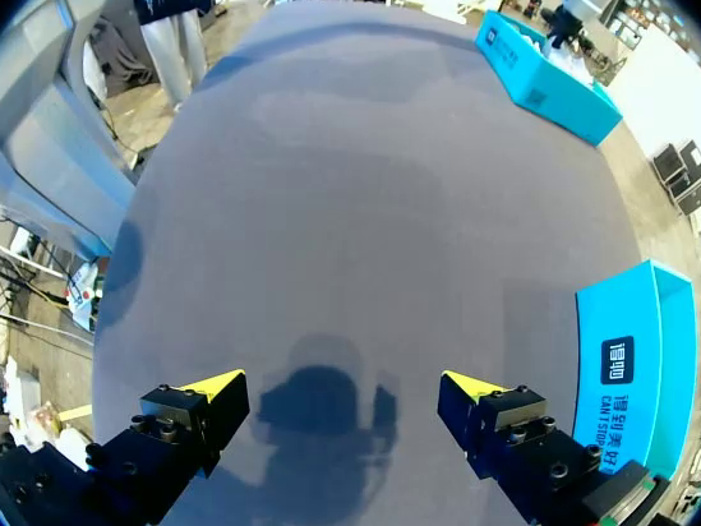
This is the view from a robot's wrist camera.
**Distance from point (466,166) to point (272,240)? Measure in millimetres.**
274 mm.

**Please report the distance between the lens and point (272,240). Measure in millimetres.**
276 mm.

**Give the 3D distance separating point (277,409) and point (476,344). Measure in millimetres.**
211 mm.

**410 mm: is point (277,409) farther than that from the camera? True or false?**
False.

**What's the range from the camera to point (466,166)? Measure in millimetres.**
334 mm.

**From this vantage point, how far off is point (218,313)? Measure in millimetres.**
245 mm.

**What's the 3D distance point (218,313) to point (376,309)? Measure in millimetres.**
158 mm.

